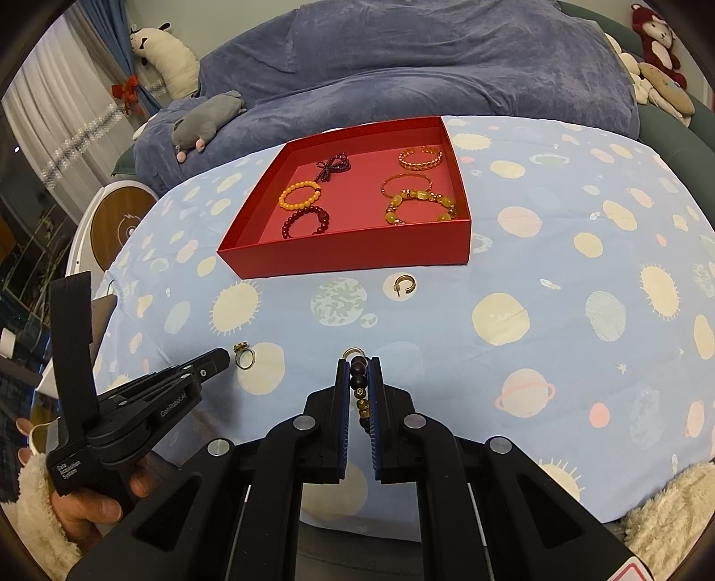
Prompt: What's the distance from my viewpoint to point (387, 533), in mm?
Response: About 130 mm

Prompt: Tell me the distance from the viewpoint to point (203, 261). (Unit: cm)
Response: About 34.0 cm

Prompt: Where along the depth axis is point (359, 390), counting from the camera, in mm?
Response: About 124 mm

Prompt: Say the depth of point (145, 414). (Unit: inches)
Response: About 3.9 in

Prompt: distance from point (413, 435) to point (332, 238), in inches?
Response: About 7.0 in

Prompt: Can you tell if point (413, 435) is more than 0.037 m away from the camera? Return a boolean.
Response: True

